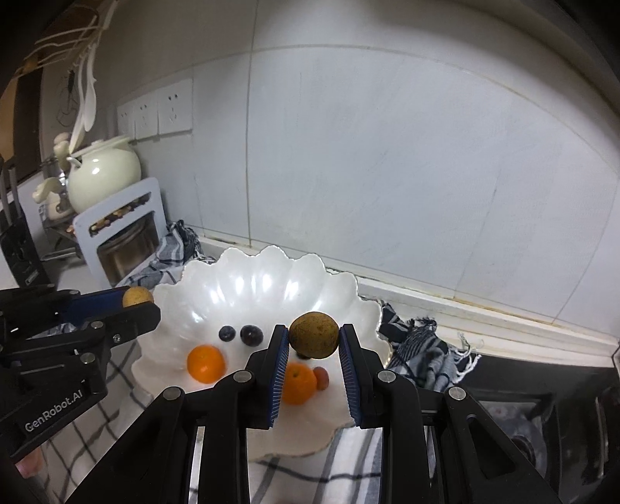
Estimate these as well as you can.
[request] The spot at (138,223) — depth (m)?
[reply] The camera sees the spot at (138,223) at a depth of 0.339 m.
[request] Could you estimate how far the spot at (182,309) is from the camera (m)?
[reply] The distance between the lens and the spot at (182,309) is 0.276 m.
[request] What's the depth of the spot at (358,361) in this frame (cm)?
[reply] From where the picture was taken, the spot at (358,361) is about 8.8 cm away.
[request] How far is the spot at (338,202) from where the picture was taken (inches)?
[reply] Along the camera's viewing axis, the spot at (338,202) is 12.1 in out.
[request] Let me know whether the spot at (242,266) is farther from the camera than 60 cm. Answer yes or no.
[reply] no
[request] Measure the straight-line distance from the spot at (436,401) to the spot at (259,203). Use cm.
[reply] Measured in 3D, the distance from the spot at (436,401) to the spot at (259,203) is 33.6 cm.
